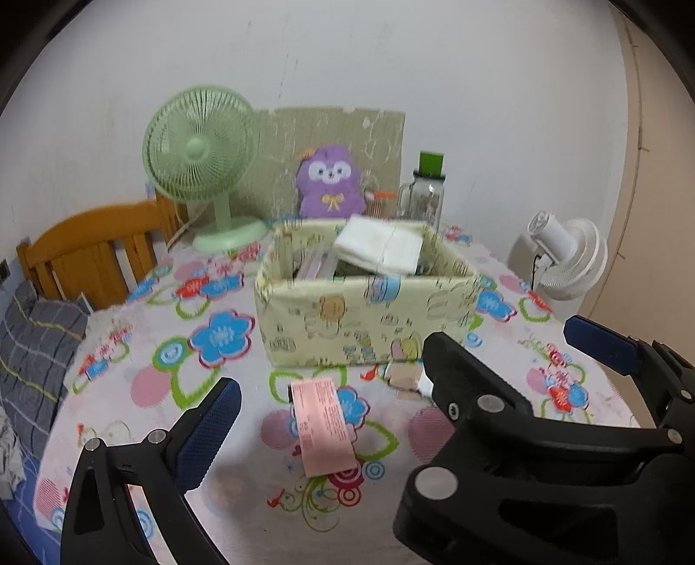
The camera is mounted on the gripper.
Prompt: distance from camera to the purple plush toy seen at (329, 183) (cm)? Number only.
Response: 50.9

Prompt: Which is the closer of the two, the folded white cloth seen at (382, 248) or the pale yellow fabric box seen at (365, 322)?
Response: pale yellow fabric box

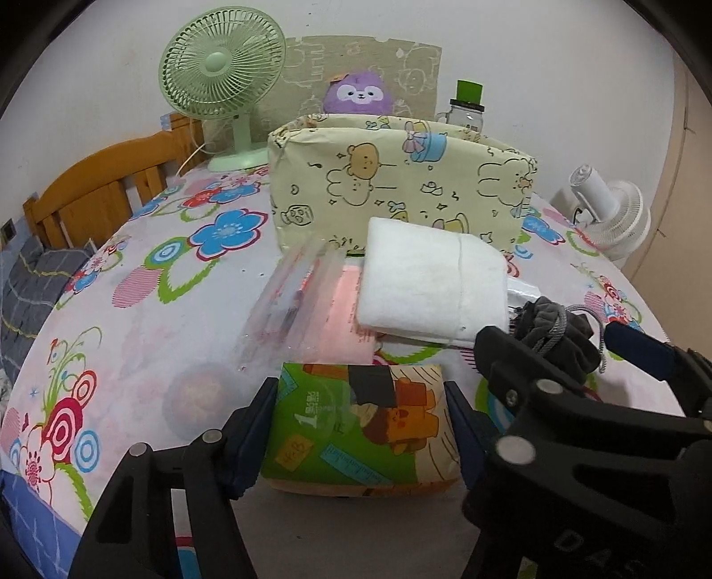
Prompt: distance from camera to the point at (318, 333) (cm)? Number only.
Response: 14.6

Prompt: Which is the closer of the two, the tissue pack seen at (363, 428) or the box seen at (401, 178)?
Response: tissue pack

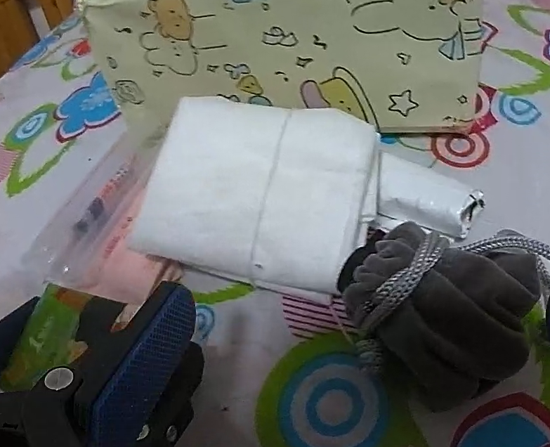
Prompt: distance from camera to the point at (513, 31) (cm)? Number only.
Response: 25.5

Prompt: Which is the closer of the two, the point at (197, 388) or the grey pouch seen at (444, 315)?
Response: grey pouch seen at (444, 315)

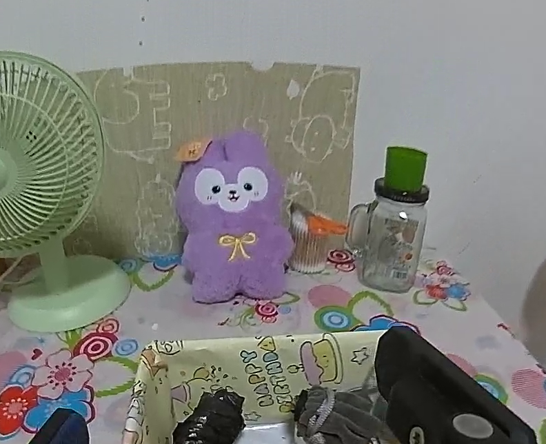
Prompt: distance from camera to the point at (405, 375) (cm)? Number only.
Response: 9.0

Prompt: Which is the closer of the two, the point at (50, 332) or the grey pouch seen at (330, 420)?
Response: grey pouch seen at (330, 420)

